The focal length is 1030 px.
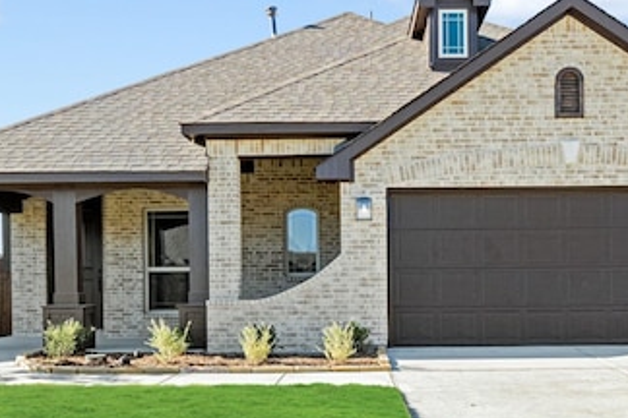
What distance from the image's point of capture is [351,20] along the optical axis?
24.5 metres

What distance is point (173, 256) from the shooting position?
66.5ft

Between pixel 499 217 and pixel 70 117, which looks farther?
pixel 70 117

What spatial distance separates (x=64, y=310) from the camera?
17.0m

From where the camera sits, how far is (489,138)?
16185mm

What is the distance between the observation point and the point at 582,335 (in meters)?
16.4

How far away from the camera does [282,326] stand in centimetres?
1612

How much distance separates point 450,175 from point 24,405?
789 centimetres

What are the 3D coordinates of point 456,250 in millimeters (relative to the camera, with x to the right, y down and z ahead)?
(2270, 662, 16374)

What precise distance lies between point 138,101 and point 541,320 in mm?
8989

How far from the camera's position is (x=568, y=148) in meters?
16.1

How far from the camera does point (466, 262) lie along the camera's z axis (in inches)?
645

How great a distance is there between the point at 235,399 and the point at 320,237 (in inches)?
318

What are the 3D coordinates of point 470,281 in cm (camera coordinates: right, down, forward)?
(248, 115, 1636)

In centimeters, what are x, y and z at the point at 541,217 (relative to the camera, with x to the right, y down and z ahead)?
(364, 14, 1635)

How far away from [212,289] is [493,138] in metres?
5.14

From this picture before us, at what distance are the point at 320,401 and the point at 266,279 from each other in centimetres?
825

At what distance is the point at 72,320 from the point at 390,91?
21.4 ft

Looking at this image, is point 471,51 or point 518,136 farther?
point 471,51

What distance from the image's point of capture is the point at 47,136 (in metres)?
18.7

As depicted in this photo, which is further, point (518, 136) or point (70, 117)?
point (70, 117)
